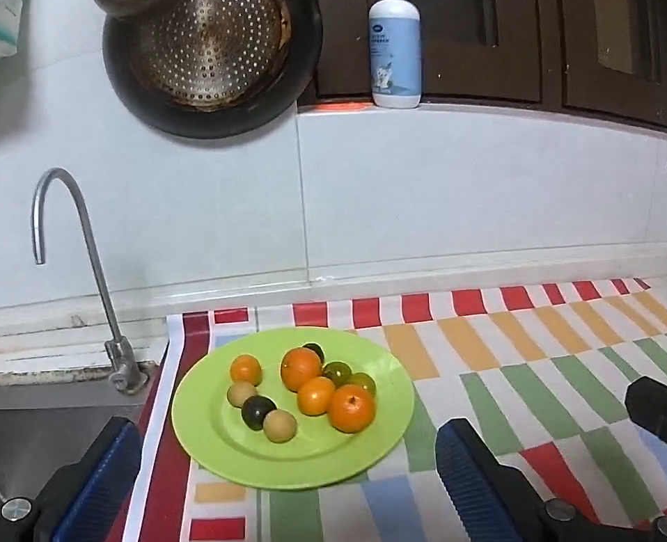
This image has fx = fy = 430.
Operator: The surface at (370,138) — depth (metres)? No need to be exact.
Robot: 0.47
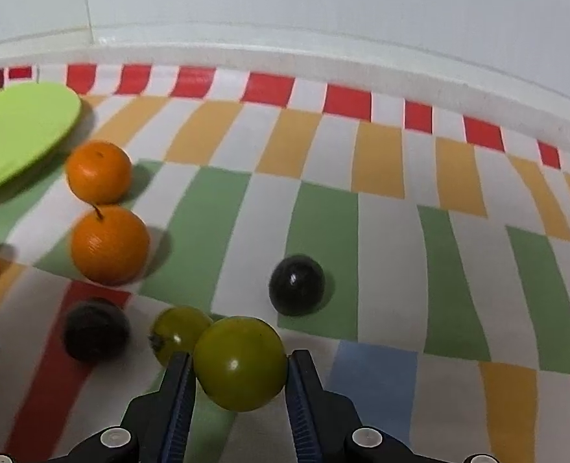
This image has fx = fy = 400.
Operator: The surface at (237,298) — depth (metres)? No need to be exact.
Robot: 0.19
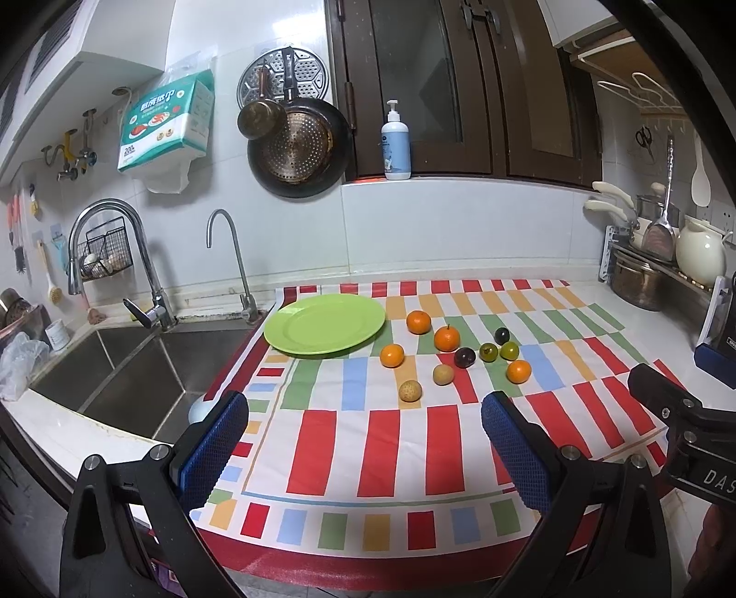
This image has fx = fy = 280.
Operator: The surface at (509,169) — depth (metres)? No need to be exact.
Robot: 0.58
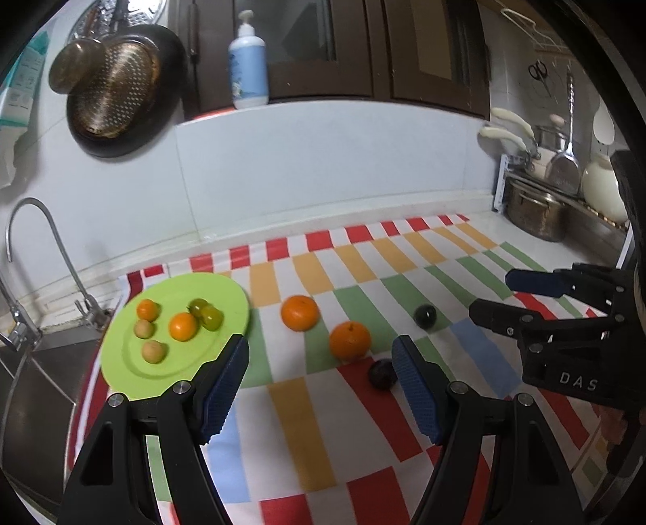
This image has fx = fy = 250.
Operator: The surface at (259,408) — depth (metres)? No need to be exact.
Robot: 0.19
